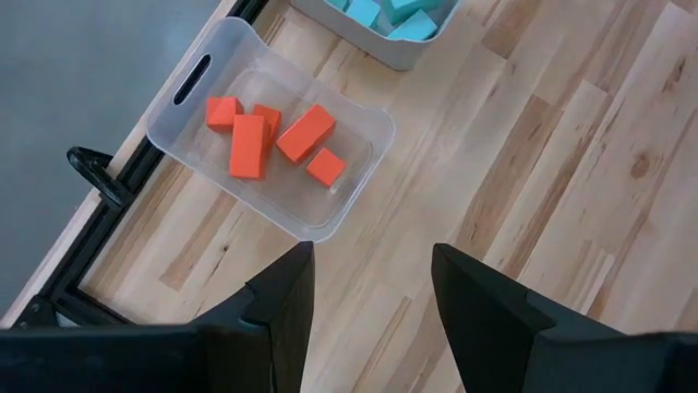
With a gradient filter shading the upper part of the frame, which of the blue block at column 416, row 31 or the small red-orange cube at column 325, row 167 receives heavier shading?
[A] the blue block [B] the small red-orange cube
A
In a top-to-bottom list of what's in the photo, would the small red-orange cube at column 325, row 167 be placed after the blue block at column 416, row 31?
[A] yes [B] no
A
